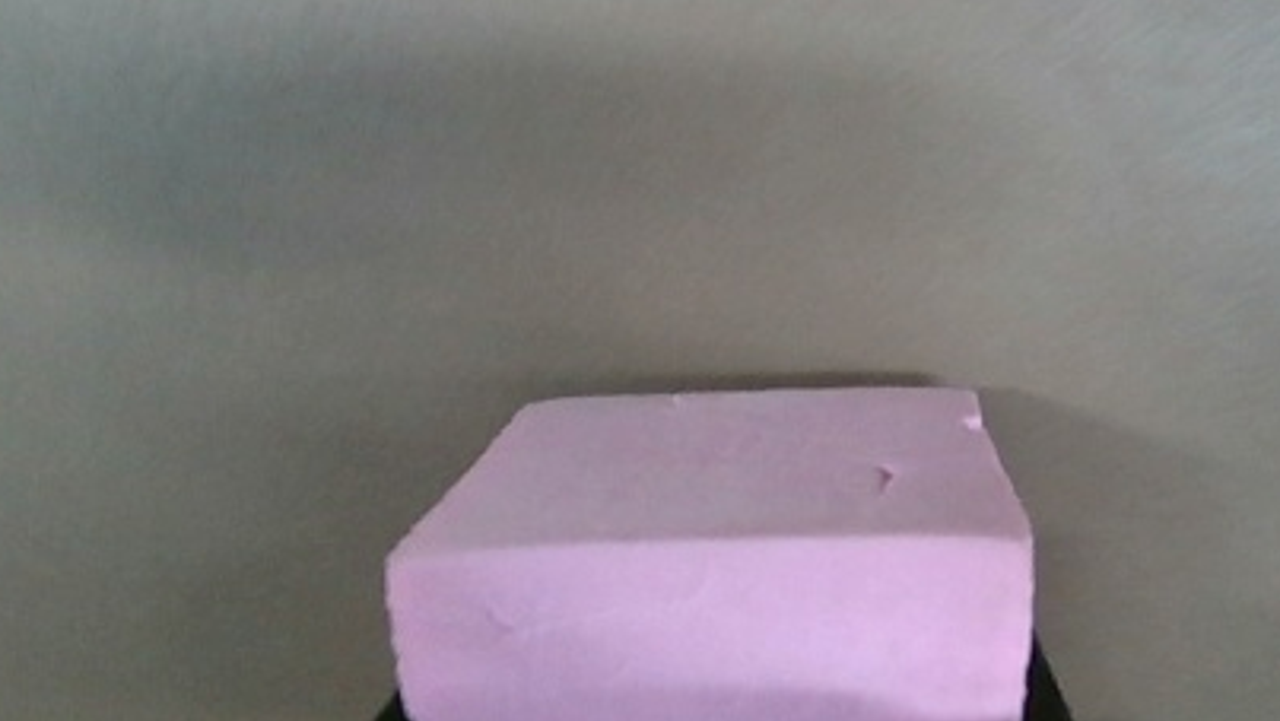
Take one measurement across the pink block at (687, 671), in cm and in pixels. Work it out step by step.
True span ≈ 6.1 cm
Endpoints: (398, 671), (1024, 671)
Span in pixels = 1024 - 398 = 626 px
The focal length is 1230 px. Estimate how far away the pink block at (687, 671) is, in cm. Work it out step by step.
Distance from the camera = focal length * true span / span in pixels = 1230 * 6.1 / 626 = 12.0 cm
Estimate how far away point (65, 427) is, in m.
0.192
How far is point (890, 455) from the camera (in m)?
0.140
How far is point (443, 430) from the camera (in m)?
0.189
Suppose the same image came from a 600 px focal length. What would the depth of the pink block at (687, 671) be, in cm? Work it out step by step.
Distance from the camera = focal length * true span / span in pixels = 600 * 6.1 / 626 = 5.8 cm
